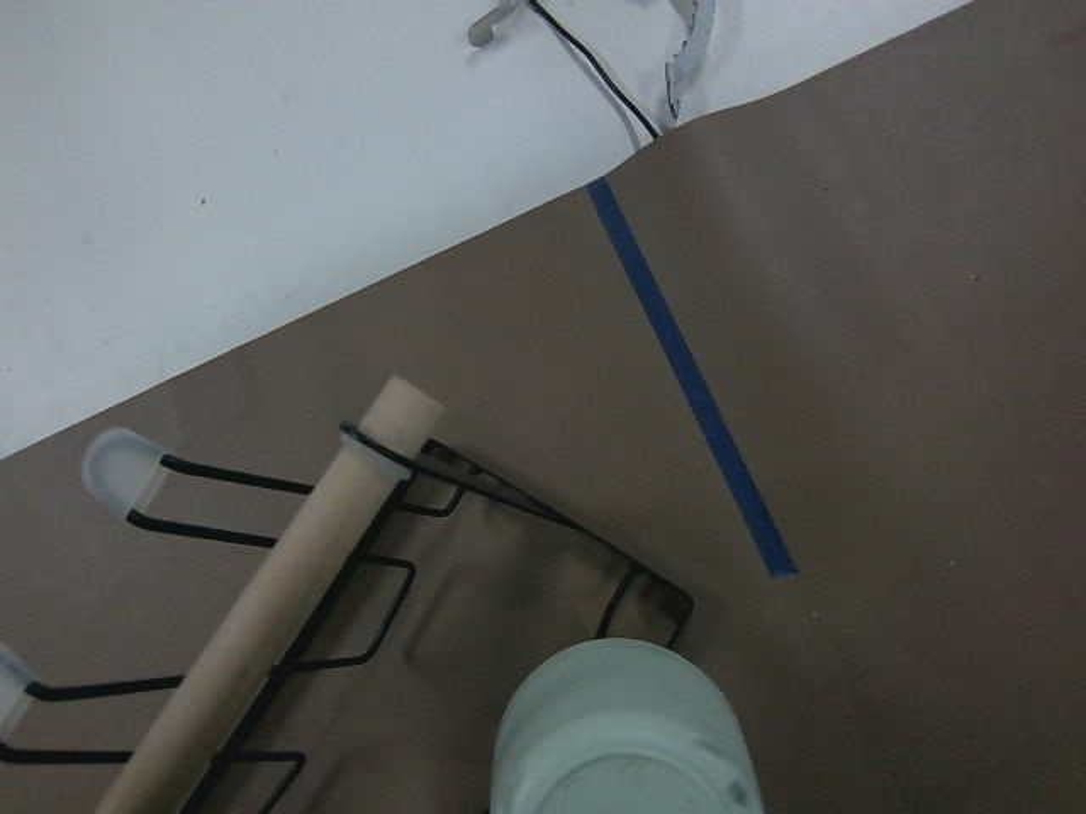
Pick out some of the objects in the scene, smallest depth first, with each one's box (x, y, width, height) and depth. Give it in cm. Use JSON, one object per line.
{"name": "wooden dowel", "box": [97, 376, 344, 438], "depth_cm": 15.7}
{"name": "blue tape strip", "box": [587, 178, 211, 399], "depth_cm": 32.5}
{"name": "black wire rack", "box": [0, 422, 694, 392], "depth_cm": 35.1}

